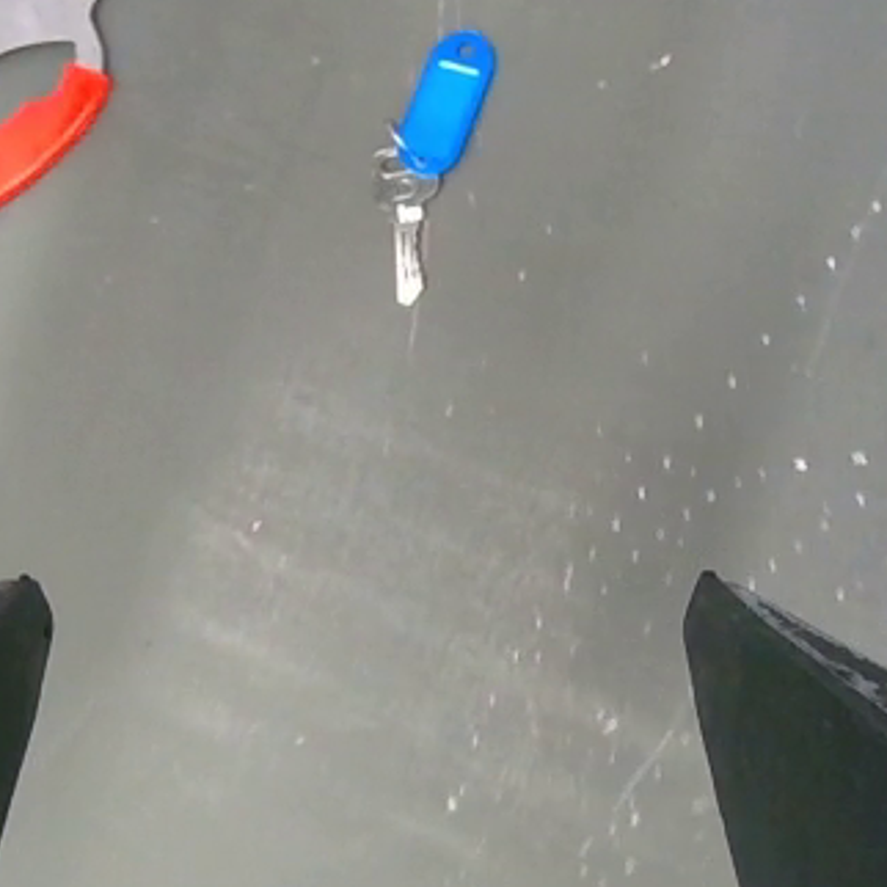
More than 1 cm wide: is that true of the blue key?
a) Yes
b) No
a
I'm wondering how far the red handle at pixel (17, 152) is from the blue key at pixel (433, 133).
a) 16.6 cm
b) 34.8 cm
a
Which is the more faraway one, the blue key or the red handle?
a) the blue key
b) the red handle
b
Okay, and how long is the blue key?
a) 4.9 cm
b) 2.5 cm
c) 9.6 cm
a
